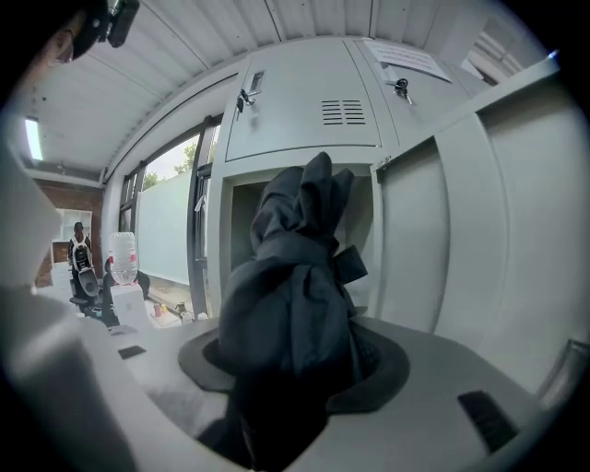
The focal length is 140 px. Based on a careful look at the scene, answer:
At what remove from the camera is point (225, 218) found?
22.9 centimetres

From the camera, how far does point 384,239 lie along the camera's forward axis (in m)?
0.17

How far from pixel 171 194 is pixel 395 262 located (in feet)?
6.20

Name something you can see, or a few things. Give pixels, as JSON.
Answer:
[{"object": "umbrella", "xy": [293, 267]}]

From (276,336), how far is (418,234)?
0.505 feet

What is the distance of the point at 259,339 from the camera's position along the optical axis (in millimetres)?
66

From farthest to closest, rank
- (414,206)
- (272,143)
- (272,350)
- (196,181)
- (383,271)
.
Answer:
(196,181) > (272,143) > (383,271) > (414,206) > (272,350)

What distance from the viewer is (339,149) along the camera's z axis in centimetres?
17.7

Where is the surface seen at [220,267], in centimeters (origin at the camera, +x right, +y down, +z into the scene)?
(-12.9, 5.0, 22.1)

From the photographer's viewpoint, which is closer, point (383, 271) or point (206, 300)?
point (383, 271)

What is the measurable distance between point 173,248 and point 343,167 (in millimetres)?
1679

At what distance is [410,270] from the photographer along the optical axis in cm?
12.2

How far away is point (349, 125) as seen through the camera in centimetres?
17.2

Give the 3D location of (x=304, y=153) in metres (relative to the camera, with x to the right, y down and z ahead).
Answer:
(0.013, -0.126, 0.187)

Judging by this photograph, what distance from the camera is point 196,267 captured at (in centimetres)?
109.8

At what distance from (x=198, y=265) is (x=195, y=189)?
0.69 meters

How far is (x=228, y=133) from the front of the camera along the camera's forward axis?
217 mm

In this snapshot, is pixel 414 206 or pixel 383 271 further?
pixel 383 271
